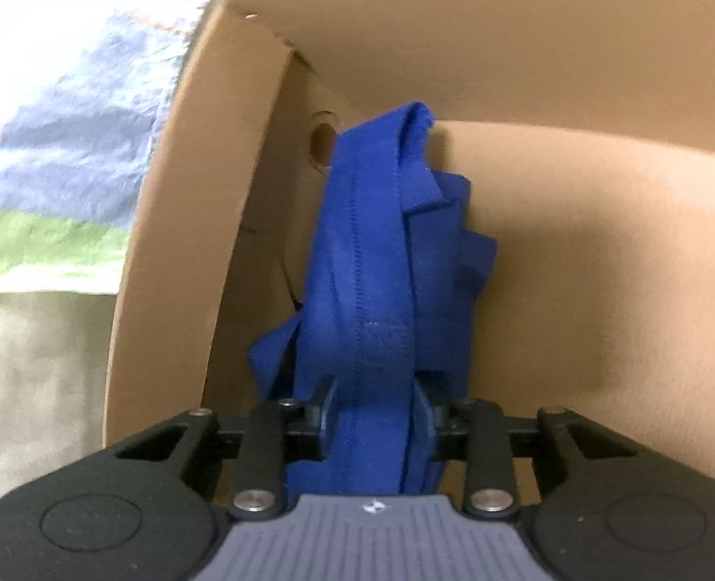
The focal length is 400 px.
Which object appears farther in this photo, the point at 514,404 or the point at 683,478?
the point at 514,404

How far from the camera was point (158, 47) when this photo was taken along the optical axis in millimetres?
239

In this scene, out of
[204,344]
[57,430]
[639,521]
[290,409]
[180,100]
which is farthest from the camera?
[57,430]

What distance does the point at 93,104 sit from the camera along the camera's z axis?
0.692 feet

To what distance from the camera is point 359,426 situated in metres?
0.123

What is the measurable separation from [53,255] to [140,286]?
13.3 centimetres

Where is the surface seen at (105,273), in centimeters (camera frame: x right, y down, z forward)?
(-16.5, -1.1, 22.7)

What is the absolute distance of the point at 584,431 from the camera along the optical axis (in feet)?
0.246

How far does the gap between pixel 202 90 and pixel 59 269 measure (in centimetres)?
15.9

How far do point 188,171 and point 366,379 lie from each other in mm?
99

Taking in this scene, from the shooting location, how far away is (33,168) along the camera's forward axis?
0.186 meters

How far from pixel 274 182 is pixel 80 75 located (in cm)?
18.3

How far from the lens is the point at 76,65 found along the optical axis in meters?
0.194

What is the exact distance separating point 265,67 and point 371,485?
0.550ft

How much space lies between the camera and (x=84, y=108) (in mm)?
207

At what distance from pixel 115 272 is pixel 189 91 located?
15.2cm

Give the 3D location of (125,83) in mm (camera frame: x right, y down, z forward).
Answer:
(-167, -146, 226)

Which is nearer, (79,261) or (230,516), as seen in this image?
(230,516)

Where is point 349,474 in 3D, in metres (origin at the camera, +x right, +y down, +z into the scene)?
(-0.003, 0.060, 0.122)

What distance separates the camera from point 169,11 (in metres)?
0.238

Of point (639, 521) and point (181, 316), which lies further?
point (181, 316)

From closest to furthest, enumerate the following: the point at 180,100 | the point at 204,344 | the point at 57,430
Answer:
the point at 180,100
the point at 204,344
the point at 57,430

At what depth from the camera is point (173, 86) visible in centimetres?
25.7
